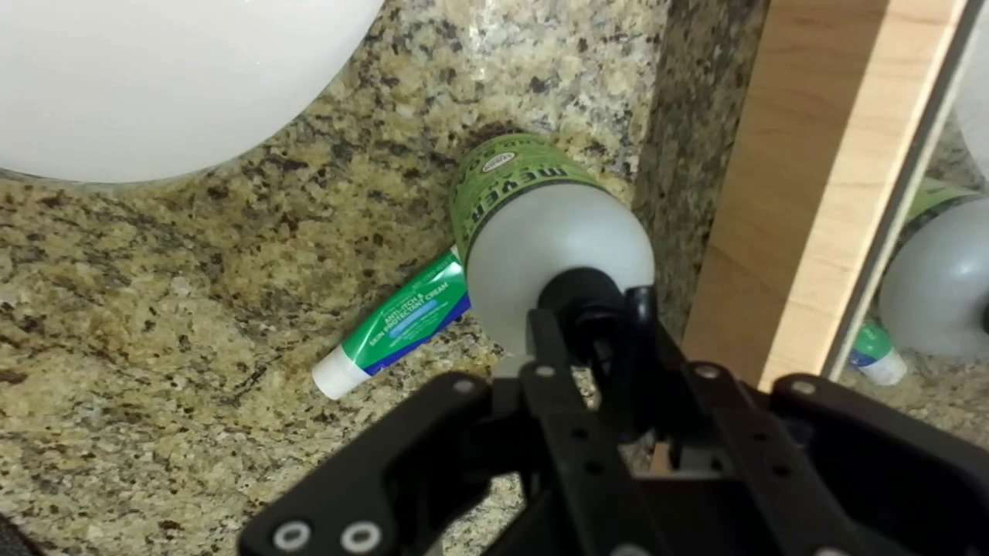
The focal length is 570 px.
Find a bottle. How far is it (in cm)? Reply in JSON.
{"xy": [541, 225], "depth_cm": 18.2}
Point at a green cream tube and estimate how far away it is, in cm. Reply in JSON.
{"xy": [430, 302], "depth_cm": 30.3}
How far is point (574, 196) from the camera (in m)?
0.190
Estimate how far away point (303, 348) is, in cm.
31.9
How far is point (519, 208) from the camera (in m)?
0.190
